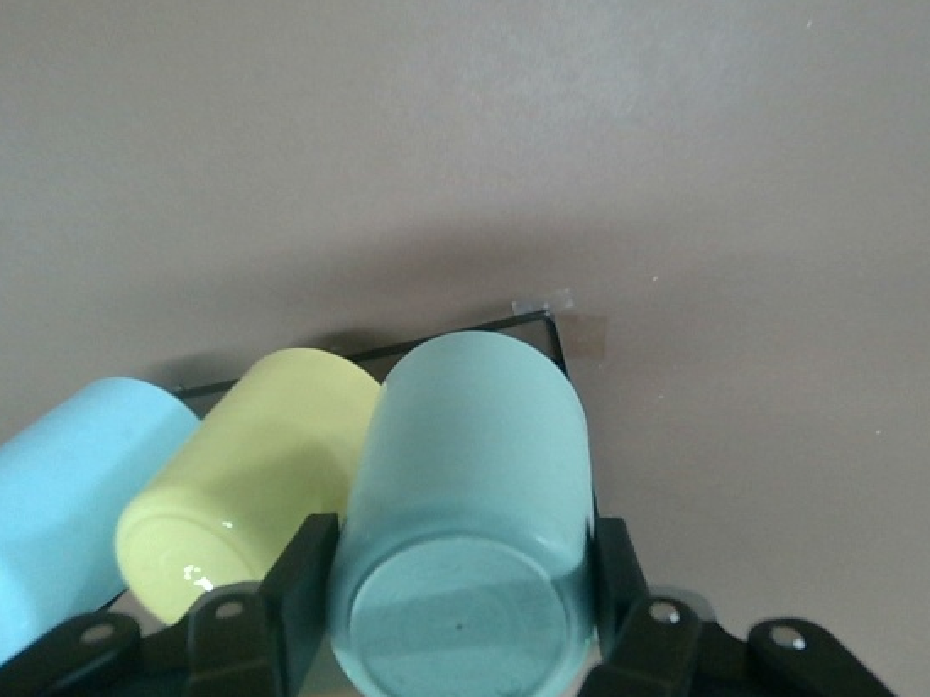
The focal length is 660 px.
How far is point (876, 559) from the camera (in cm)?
37.4
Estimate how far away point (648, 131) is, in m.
0.317
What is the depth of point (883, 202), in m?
0.326
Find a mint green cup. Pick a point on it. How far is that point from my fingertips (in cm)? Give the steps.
Where the fingertips would meet: at (470, 548), depth ≈ 16.4 cm
Mint green cup: at (460, 530), depth ≈ 12.5 cm
Forward = object depth - fingertip depth = 12.5 - 16.4 = -3.9 cm
Right of the fingertips ≈ 0.1 cm
Down from the fingertips ≈ -1.8 cm
Distance = sqrt(forward^2 + right^2 + down^2) = sqrt((-3.9)^2 + 0.1^2 + (-1.8)^2) = 4.3 cm
